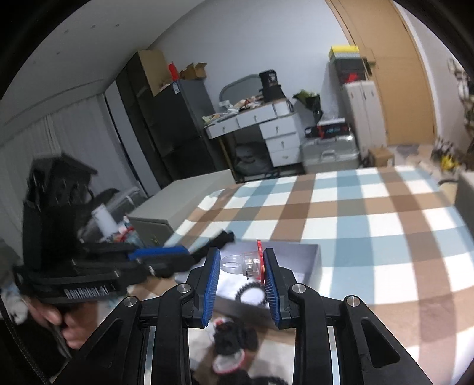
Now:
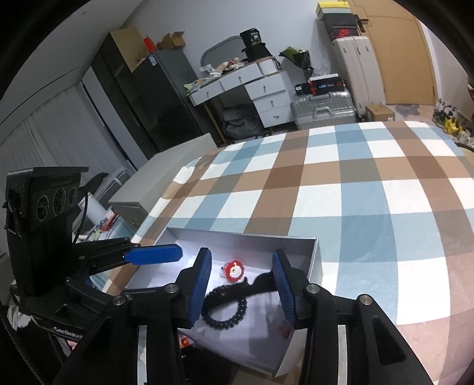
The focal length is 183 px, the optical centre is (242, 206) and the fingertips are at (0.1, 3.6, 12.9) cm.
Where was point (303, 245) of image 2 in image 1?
[308, 249]
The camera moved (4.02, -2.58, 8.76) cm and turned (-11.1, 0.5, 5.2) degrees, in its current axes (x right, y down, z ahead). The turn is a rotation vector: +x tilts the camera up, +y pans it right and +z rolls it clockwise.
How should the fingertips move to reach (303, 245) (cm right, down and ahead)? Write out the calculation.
Match in image 1: (308, 249)
Lens distortion: small
Corrected for the turn = (308, 249) rotated by (11.1, -0.5, -5.2) degrees = (307, 207)
Disparity in y = 207 - 245 = -38 px
Pixels from centre = 207 - 206 = 1 px
Depth = (focal length · move down - pixels from centre · move ahead) / disparity = (183 · (-2.58) - 1 · 8.76) / (-38) = (-472.14 - 8.76) / (-38) = -480.9 / (-38) = 12.7 cm
Right of the camera ≈ 4.5 cm
Down from the camera ≈ 2.9 cm
Offset = (right, down, depth) - fingertips = (4.5, 2.9, 12.7) - (0.1, 3.6, 12.9) = (4.4, -0.7, -0.2) cm
Between the fingers? maybe
